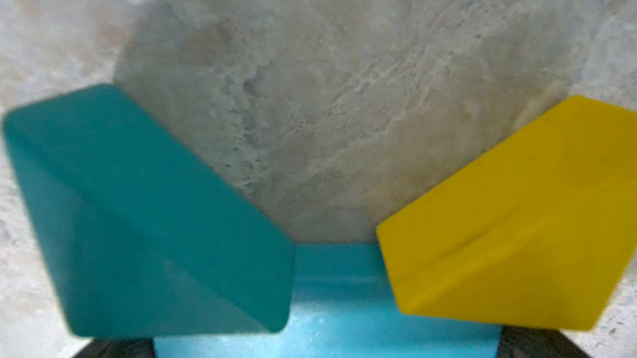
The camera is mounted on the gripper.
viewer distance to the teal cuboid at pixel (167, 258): 6.1 cm.
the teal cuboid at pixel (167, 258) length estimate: 5.4 cm.
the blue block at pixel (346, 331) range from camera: 8.3 cm.
